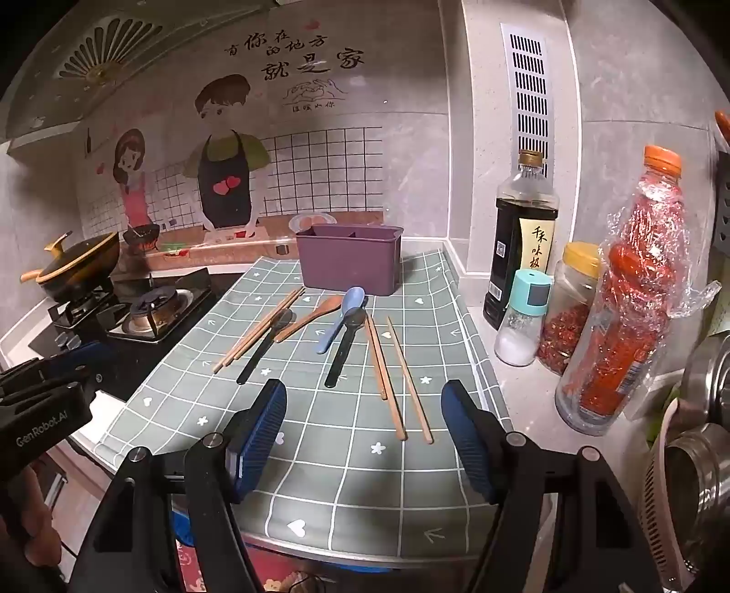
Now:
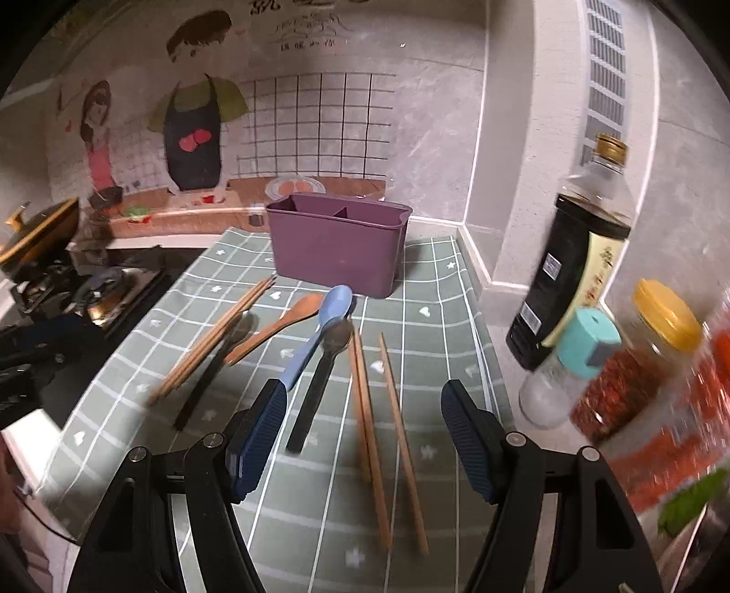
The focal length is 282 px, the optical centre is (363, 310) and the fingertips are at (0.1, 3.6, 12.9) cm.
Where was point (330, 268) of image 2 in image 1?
[346, 278]
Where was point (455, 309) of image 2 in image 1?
[442, 297]
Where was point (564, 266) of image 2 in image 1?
[508, 246]
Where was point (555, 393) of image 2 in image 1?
[519, 337]
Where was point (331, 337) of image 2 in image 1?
[351, 320]
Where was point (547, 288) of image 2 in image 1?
[499, 264]
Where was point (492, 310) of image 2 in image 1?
[467, 291]
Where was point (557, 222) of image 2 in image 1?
[499, 218]
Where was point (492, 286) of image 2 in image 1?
[466, 276]
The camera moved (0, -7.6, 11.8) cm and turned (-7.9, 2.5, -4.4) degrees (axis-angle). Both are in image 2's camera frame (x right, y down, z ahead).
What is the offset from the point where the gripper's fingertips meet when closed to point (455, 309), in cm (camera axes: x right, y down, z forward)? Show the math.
Match in image 1: (442, 297)
Lens distortion: small
Without the rotation = (442, 297) rotated by (7.9, -2.5, 4.4) degrees = (432, 264)
Shift in y = 264 - 309 = -45 px
Pixels from centre = 264 - 310 = -46 px
Depth = (focal length · move down - pixels from centre · move ahead) / shift = (282 · (-7.6) - (-46) · 11.8) / (-45) = (-2143.2 - (-542.8)) / (-45) = -1600.4 / (-45) = 35.6 cm
Right of the camera ≈ 12.1 cm
Down from the camera ≈ -0.1 cm
Offset = (right, down, depth) - fingertips = (12.1, -0.1, 35.6) - (0.1, 3.6, 12.9) = (12.0, -3.7, 22.7) cm
Between the fingers? no
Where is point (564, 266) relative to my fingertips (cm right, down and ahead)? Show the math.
Match in image 1: (508, 246)
Lens distortion: too large to triangulate
Depth by eye ≈ 21.2 cm
Right of the camera ≈ 18.8 cm
Down from the camera ≈ -4.1 cm
Offset = (right, down, depth) - fingertips = (18.8, -4.1, 21.2) - (0.1, 3.6, 12.9) = (18.7, -7.7, 8.3) cm
Between the fingers? no
